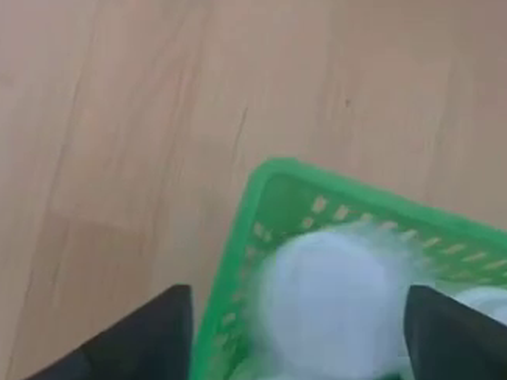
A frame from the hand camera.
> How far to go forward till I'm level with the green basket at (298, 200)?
4.5 centimetres
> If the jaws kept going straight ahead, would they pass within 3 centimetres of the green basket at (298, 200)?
yes
